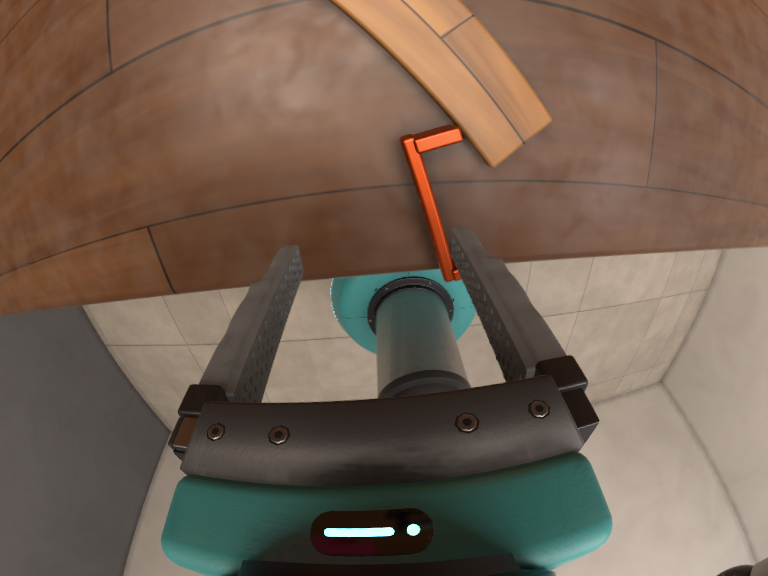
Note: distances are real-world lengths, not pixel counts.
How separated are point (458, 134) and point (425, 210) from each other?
0.178ft

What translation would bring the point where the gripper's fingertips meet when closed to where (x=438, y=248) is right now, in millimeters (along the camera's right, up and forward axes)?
(42, 7, 50)

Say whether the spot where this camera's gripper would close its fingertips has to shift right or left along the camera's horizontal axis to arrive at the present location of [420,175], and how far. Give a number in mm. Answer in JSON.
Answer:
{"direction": "right", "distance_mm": 27}

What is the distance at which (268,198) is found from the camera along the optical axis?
0.701 feet

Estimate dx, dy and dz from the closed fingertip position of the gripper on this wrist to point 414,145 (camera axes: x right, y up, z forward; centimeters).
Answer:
(2.3, 6.5, 0.9)

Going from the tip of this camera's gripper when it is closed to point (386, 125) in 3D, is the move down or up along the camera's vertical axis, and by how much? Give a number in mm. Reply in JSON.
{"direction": "up", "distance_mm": 87}

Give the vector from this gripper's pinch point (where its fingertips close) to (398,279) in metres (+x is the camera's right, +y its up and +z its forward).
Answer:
(0.034, -0.003, 0.481)

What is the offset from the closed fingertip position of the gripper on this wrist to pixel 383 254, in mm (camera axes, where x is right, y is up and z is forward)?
(4, 5, 75)

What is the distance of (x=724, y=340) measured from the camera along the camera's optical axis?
1075 mm

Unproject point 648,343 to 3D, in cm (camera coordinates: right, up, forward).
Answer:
(158.1, -33.2, 141.5)

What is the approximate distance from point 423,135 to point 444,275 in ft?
0.332

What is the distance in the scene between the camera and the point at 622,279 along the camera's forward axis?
115.7 centimetres

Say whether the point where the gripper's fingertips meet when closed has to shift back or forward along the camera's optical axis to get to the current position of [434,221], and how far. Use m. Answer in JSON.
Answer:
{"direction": "forward", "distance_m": 0.039}

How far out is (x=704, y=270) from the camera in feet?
3.771

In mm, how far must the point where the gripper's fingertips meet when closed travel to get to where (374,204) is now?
66

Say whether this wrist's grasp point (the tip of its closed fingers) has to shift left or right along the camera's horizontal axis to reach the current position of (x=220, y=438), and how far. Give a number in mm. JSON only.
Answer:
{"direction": "left", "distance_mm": 30}

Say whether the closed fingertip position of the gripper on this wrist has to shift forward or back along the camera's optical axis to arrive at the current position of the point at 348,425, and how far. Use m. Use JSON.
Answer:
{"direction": "back", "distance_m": 0.109}

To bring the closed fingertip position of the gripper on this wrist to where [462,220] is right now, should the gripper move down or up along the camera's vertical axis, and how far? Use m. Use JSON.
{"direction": "up", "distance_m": 0.030}

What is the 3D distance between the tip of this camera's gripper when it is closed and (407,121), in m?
0.094
